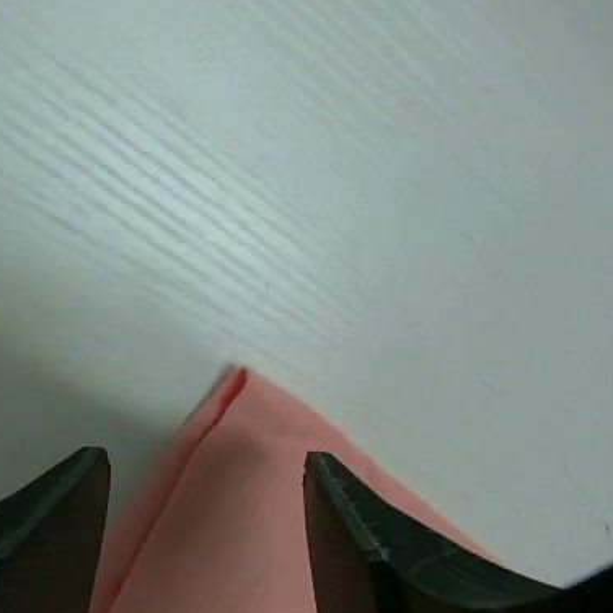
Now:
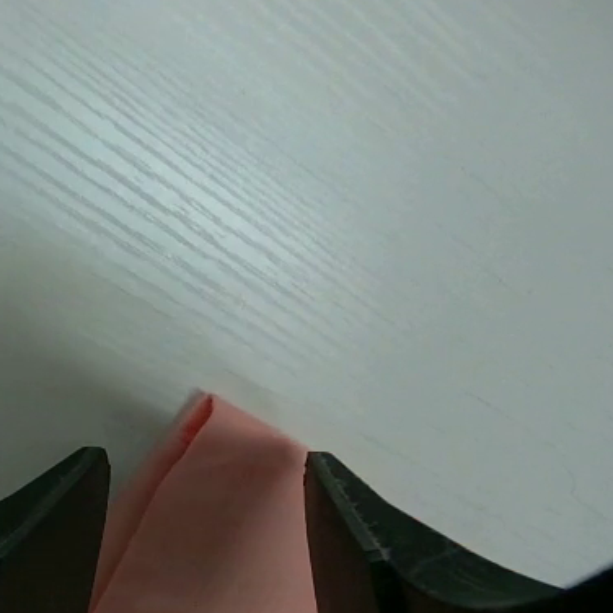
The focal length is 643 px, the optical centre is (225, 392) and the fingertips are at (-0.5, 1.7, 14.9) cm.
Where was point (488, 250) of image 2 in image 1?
[489, 245]
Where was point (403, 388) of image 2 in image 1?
[414, 370]
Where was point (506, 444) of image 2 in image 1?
[505, 425]
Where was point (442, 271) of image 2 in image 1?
[447, 262]
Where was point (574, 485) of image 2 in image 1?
[568, 466]
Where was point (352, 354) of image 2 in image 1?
[367, 336]
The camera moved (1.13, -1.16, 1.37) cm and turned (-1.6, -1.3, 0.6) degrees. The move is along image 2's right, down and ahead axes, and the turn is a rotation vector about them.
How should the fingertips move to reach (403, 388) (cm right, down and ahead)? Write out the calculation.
Same point in image 1: (414, 370)
Lens distortion: small
With the camera's turn undone = (414, 370) rotated by (1.6, 1.3, -0.6) degrees = (430, 350)
Parallax in y = 350 − 388 = -38 px
Pixels from centre = 350 − 392 = -42 px
Depth = (focal length × move down − pixels from centre × move ahead) ÷ parallax = (643 × (-1.16) − (-42) × 1.37) ÷ (-38) = (-745.88 − (-57.54)) ÷ (-38) = -688.34 ÷ (-38) = 18.1 cm
Right of the camera = (x − centre x) × depth ÷ focal length = (403 − 225) × 18.1 ÷ 643 = 5.0 cm
Down from the camera = (y − centre y) × depth ÷ focal length = (388 − 392) × 18.1 ÷ 643 = -0.1 cm
Offset = (right, down, depth) − fingertips = (5.0, -0.1, 18.1) − (-0.5, 1.7, 14.9) = (5.5, -1.8, 3.2) cm
Between the fingers? no
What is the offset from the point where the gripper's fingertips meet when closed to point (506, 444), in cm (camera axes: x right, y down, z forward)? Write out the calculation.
Same point in image 1: (505, 425)
Lens distortion: small
With the camera's turn undone = (505, 425) rotated by (1.6, 1.3, -0.6) degrees = (522, 404)
Parallax in y = 404 − 444 = -40 px
Pixels from centre = 404 − 392 = 12 px
Depth = (focal length × move down − pixels from centre × move ahead) ÷ parallax = (643 × (-1.16) − 12 × 1.37) ÷ (-40) = (-745.88 − 16.44) ÷ (-40) = -762.32 ÷ (-40) = 19.1 cm
Right of the camera = (x − centre x) × depth ÷ focal length = (506 − 225) × 19.1 ÷ 643 = 8.3 cm
Down from the camera = (y − centre y) × depth ÷ focal length = (444 − 392) × 19.1 ÷ 643 = 1.5 cm
Offset = (right, down, depth) − fingertips = (8.3, 1.5, 19.1) − (-0.5, 1.7, 14.9) = (8.8, -0.2, 4.2) cm
Between the fingers? no
